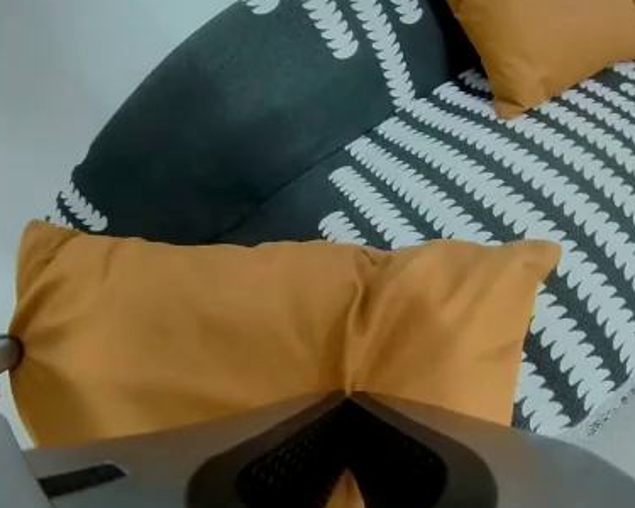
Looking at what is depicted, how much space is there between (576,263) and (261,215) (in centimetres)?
47.3

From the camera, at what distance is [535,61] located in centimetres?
21.6

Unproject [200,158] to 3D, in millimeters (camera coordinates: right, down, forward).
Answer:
(-193, -155, 396)

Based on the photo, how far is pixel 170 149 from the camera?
37.6 cm

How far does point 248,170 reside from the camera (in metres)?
0.428

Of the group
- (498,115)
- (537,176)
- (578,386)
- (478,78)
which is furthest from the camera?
(478,78)

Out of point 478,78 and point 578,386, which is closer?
point 578,386

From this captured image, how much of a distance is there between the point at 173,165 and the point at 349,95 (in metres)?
0.308

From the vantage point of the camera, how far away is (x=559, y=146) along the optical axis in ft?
0.742

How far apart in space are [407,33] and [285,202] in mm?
355

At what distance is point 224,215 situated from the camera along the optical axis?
46.9 centimetres

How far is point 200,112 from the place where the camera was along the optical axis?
355 millimetres

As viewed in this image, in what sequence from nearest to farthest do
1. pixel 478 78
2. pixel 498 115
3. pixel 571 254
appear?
pixel 571 254 < pixel 498 115 < pixel 478 78

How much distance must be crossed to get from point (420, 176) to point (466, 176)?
0.064m

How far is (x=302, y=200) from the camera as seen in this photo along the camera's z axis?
0.434 meters

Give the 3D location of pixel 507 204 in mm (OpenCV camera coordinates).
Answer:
(218, -61, 244)

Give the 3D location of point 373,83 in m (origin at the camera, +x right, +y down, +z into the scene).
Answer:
(0.085, -0.286, 0.375)

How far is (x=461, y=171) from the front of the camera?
0.296 m

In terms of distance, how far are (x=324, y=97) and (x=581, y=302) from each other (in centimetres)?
44.1

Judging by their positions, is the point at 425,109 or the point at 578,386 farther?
the point at 425,109

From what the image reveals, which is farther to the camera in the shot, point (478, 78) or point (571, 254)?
point (478, 78)

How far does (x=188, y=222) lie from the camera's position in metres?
0.458

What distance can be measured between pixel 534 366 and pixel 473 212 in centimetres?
18.3
